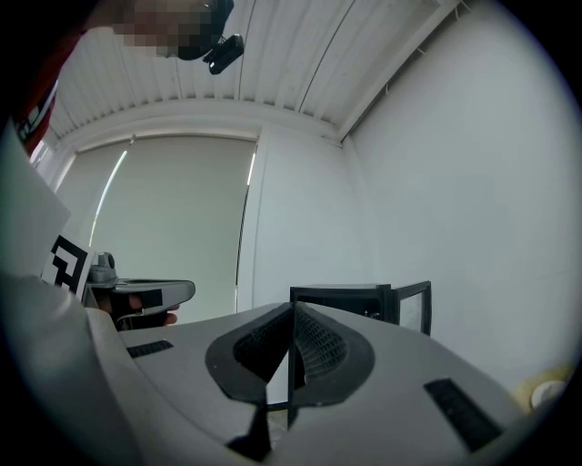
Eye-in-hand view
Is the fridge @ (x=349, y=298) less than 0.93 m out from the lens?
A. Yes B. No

A. Yes

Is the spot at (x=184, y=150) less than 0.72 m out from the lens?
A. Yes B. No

B. No

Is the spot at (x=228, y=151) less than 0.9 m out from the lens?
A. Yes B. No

B. No

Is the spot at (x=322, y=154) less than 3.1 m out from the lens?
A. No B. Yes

B. Yes

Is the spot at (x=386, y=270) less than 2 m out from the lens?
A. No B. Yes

B. Yes

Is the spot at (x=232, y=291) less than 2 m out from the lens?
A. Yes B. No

A. Yes

